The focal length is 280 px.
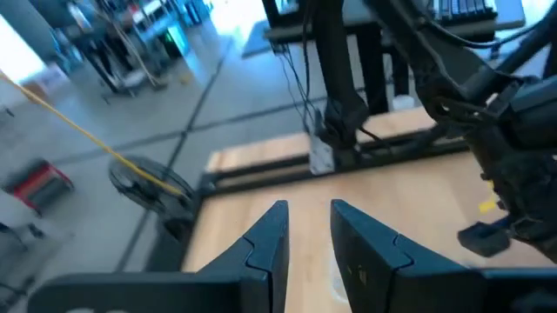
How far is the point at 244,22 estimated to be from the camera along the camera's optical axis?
468.9 cm

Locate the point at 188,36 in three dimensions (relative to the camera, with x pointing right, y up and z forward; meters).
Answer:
(-1.685, 2.258, 5.112)

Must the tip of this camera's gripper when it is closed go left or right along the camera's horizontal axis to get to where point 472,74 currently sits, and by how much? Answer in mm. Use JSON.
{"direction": "right", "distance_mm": 200}

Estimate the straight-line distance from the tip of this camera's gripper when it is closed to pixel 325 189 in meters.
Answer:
0.497

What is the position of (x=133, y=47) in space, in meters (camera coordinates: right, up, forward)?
(-2.042, 1.561, 3.878)

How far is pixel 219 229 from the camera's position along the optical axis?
2.005 feet

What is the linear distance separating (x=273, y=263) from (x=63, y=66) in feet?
19.726

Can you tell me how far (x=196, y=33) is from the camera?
5073 millimetres

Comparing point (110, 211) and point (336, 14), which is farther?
point (110, 211)

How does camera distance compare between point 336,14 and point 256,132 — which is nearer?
point 336,14

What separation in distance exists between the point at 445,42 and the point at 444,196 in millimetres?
291

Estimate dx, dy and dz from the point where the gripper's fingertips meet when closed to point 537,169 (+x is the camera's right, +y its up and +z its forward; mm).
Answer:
(257, 8, 181)

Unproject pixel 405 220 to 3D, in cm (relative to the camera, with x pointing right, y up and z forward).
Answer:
(21.7, -10.6, 49.0)

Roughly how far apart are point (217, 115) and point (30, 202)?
1783 mm

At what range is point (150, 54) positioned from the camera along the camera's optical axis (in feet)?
13.243

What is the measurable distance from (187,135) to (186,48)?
2.587 metres

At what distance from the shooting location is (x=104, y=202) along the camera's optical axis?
228.8cm

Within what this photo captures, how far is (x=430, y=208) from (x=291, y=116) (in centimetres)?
194.3

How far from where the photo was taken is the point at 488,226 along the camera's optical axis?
325mm

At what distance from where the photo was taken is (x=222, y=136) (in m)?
2.498

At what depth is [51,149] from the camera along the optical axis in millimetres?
3453

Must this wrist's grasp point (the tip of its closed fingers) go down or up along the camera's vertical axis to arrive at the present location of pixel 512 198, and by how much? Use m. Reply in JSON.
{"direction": "down", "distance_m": 0.025}

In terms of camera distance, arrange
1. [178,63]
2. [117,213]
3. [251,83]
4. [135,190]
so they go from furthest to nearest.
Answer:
[178,63]
[251,83]
[117,213]
[135,190]

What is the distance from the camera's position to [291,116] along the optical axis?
238.5 centimetres

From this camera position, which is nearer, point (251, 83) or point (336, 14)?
point (336, 14)

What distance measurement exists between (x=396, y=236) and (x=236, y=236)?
54.3 centimetres

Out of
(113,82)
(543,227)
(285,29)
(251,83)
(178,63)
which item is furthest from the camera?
(178,63)
